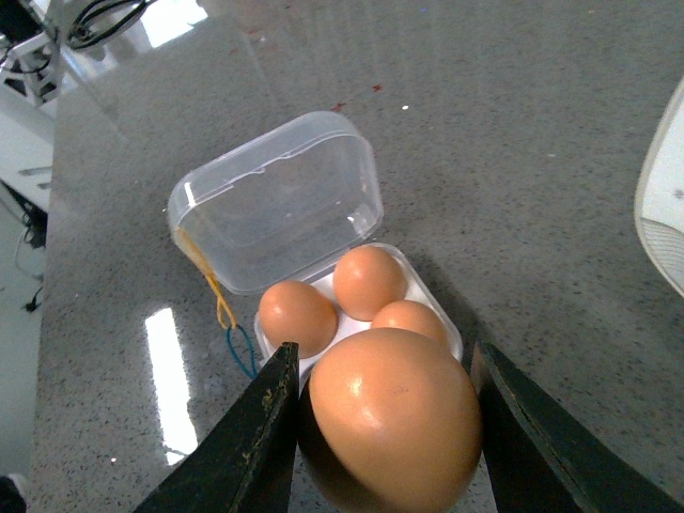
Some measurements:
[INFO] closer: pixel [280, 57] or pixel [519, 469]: pixel [519, 469]
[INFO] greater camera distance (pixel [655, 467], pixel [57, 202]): pixel [57, 202]
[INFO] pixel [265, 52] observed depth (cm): 55.5
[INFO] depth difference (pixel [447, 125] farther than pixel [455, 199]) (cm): 5.2
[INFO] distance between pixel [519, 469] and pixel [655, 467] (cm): 16.9
